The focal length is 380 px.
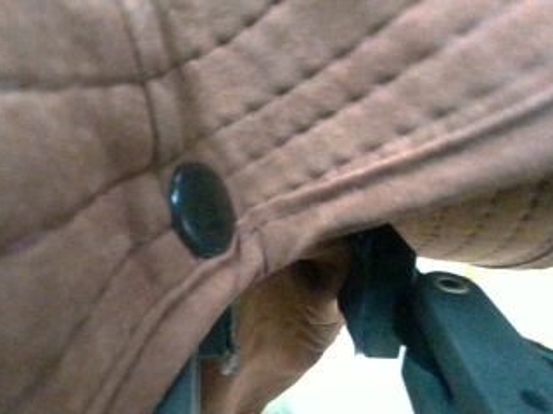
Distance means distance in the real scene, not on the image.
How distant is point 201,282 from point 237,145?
0.093 feet

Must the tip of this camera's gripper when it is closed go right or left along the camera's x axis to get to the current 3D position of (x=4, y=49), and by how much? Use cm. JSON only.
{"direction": "left", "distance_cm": 3.7}

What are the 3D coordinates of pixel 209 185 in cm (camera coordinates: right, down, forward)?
(-1.3, -0.4, 7.3)

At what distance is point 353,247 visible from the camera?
91 millimetres

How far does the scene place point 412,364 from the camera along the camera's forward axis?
79mm

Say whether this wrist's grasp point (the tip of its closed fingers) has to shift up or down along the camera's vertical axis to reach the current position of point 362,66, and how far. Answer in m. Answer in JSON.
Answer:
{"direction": "up", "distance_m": 0.032}

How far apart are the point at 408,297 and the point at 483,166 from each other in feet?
0.107

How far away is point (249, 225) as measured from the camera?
3.10 inches

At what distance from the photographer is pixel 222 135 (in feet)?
0.249

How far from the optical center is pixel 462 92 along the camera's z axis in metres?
0.067

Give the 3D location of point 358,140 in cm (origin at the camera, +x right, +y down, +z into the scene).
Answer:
(1.5, -1.3, 7.3)

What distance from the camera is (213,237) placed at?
0.072 m

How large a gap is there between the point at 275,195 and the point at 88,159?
0.122 ft

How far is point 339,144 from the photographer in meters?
0.074

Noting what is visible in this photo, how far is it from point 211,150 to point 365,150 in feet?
0.099

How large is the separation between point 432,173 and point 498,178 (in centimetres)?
1.0

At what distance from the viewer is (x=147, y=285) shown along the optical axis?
0.210 ft

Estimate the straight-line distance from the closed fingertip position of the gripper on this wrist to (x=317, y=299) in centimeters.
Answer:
2.6

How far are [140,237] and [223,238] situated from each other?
0.054ft

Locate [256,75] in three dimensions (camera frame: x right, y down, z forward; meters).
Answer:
(-0.004, -0.026, 0.073)

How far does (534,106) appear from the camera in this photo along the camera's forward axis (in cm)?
6.4

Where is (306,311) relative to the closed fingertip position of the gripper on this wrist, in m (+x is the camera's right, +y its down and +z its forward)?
(0.010, 0.028, 0.013)
